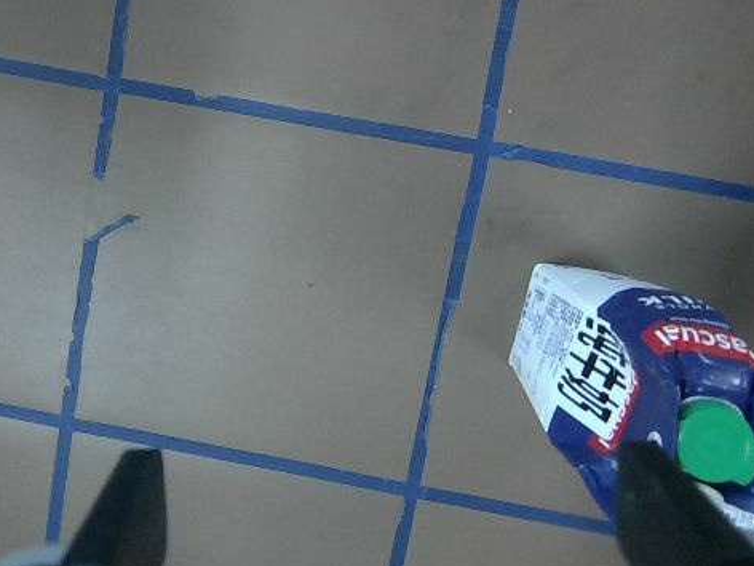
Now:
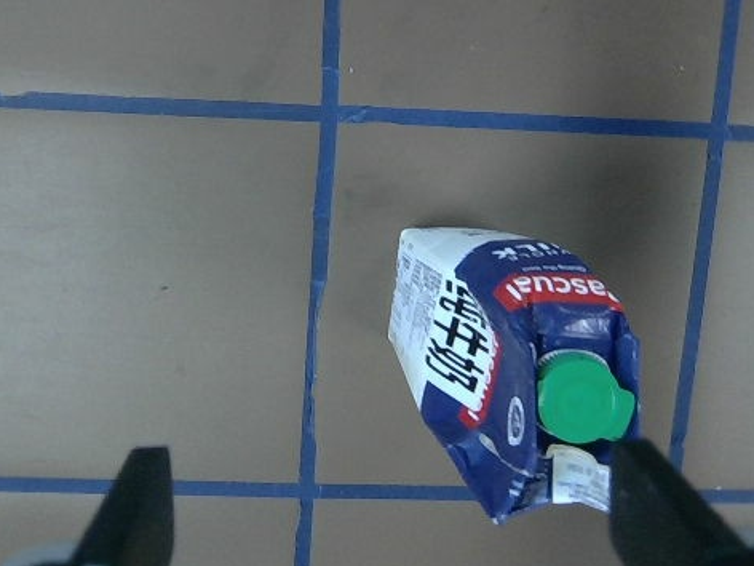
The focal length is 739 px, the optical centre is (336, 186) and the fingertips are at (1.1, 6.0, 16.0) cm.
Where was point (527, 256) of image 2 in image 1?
[673, 307]
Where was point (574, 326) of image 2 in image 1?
[715, 377]
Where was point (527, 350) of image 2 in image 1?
[673, 392]
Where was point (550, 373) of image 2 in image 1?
[691, 415]
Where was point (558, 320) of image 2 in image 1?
[701, 369]
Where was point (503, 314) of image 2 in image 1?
[652, 356]
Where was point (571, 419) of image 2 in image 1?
[705, 460]
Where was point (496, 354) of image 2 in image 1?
[633, 391]
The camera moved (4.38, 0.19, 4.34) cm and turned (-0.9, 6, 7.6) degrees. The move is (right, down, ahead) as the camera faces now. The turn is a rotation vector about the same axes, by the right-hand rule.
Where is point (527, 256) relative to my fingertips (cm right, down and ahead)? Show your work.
Match in image 1: (673, 307)
Lens distortion: small
Corrected for the turn = (673, 307) rotated by (0.9, -6, -7.6) degrees = (595, 252)
Disparity in x = 595 - 527 = 68 px
Pixels from centre = 595 - 336 = 259 px
Depth = (focal length * move right - pixels from centre * move ahead) / disparity = (739 * 4.38 - 259 * 4.34) / 68 = (3236.82 - 1124.06) / 68 = 2112.76 / 68 = 31.1 cm
Right of the camera = (x - centre x) * depth / focal length = (527 - 336) * 31.1 / 739 = 8.0 cm
Down from the camera = (y - centre y) * depth / focal length = (256 - 186) * 31.1 / 739 = 2.9 cm
Offset = (right, down, depth) - fingertips = (8.0, 2.9, 31.1) - (1.1, 6.0, 16.0) = (6.9, -3.1, 15.1) cm
Would closing now pinch that exact spot? no
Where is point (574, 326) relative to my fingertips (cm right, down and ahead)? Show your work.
Match in image 1: (715, 377)
Lens distortion: small
Corrected for the turn = (715, 377) rotated by (0.9, -6, -7.6) degrees = (641, 312)
Disparity in x = 641 - 574 = 67 px
Pixels from centre = 641 - 336 = 305 px
Depth = (focal length * move right - pixels from centre * move ahead) / disparity = (739 * 4.38 - 305 * 4.34) / 67 = (3236.82 - 1323.7) / 67 = 1913.12 / 67 = 28.6 cm
Right of the camera = (x - centre x) * depth / focal length = (574 - 336) * 28.6 / 739 = 9.2 cm
Down from the camera = (y - centre y) * depth / focal length = (326 - 186) * 28.6 / 739 = 5.4 cm
Offset = (right, down, depth) - fingertips = (9.2, 5.4, 28.6) - (1.1, 6.0, 16.0) = (8.1, -0.6, 12.6) cm
Would closing now pinch that exact spot? no
